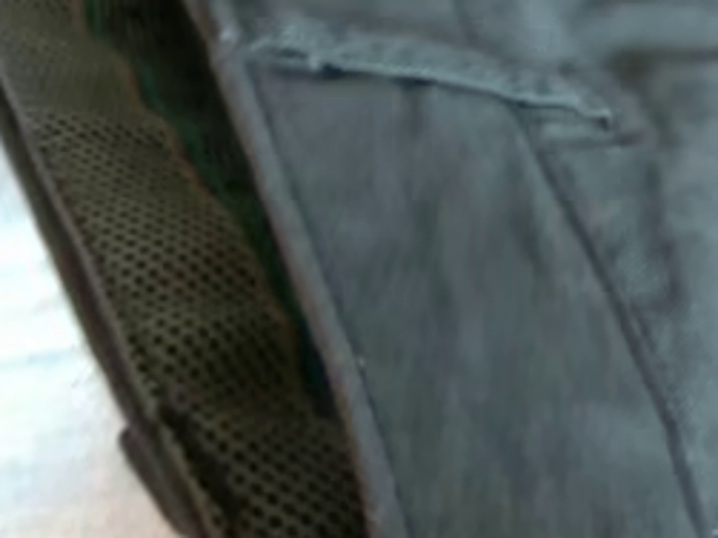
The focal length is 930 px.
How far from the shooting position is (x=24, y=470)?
0.339 m

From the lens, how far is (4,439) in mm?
329

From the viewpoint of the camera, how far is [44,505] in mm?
351

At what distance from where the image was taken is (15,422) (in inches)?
12.92
